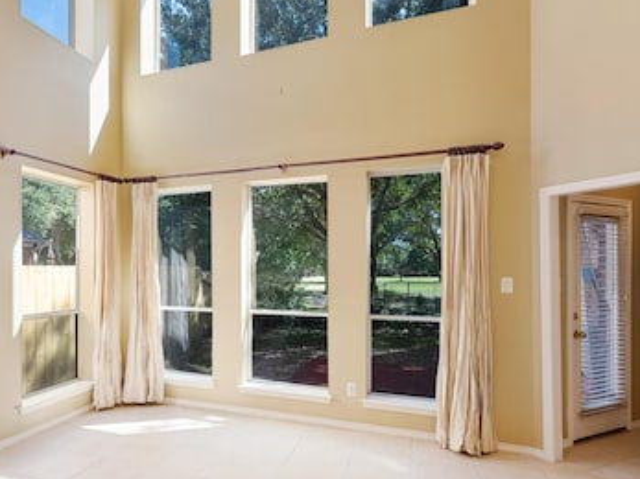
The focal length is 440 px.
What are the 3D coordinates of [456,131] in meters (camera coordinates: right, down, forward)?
(1.02, -0.85, 3.91)

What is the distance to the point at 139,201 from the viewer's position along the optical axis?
4.34 m

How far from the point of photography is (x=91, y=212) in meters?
4.14

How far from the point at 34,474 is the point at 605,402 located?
15.2 ft

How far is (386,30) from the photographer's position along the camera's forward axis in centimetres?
411

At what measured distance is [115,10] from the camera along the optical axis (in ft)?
15.0

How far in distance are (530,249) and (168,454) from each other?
3174mm

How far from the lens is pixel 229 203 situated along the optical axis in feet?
14.1

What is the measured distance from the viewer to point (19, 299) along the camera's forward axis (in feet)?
10.7

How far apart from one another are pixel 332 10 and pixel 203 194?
205cm

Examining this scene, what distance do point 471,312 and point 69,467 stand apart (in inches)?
126

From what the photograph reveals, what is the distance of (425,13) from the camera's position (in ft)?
13.8

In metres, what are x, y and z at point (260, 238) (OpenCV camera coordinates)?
(-0.63, 0.00, 4.39)

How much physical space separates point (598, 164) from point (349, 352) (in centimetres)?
224

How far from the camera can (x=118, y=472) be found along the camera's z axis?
276 cm

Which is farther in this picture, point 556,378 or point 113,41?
point 113,41

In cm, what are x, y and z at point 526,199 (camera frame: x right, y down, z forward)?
(150, -28, 379)

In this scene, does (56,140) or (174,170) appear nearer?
(56,140)

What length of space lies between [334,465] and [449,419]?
104cm

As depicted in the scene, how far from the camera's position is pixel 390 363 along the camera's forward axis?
4.06m
